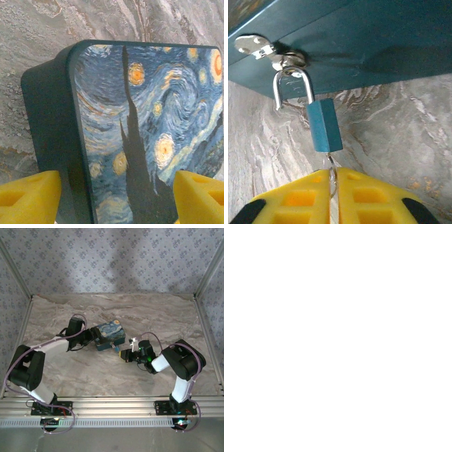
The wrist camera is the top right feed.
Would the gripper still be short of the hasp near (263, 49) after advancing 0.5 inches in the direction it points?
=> Yes
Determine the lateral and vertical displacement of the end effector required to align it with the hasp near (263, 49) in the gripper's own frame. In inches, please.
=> Left by 1.3 inches; up by 2.2 inches
